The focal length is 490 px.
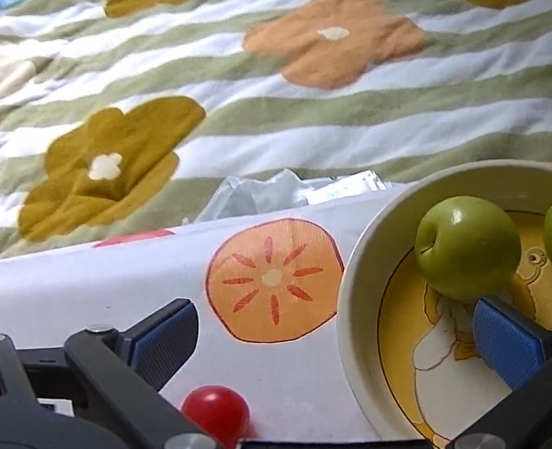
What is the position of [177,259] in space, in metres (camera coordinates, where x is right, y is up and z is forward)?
(-0.063, -0.022, 0.309)

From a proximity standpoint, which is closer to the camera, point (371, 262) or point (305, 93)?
point (371, 262)

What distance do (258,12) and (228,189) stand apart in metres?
0.520

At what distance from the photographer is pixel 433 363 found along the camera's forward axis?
236 mm

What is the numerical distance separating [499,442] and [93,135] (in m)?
0.724

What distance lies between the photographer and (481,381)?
22.5 centimetres

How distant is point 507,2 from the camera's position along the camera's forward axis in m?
0.752

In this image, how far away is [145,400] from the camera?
3.09 inches

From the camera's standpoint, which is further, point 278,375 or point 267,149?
point 267,149

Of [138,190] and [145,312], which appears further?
[138,190]

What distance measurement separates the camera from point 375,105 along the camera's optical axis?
2.128ft

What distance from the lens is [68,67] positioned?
0.850 m

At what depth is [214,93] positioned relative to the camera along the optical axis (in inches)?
27.63

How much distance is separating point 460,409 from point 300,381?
84mm

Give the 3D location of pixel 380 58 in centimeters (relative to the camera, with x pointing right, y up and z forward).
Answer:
(15.7, 25.5, 71.1)

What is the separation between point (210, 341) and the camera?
271mm

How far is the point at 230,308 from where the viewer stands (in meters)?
0.282

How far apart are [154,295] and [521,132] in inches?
19.46

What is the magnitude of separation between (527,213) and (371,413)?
6.50 inches

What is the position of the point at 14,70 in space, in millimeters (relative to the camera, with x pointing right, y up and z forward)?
(-535, 295, 855)

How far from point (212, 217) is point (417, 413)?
0.283 metres

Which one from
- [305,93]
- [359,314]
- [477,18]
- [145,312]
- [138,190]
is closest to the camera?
[359,314]

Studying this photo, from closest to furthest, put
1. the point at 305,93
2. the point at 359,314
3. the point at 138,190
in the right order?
the point at 359,314, the point at 138,190, the point at 305,93
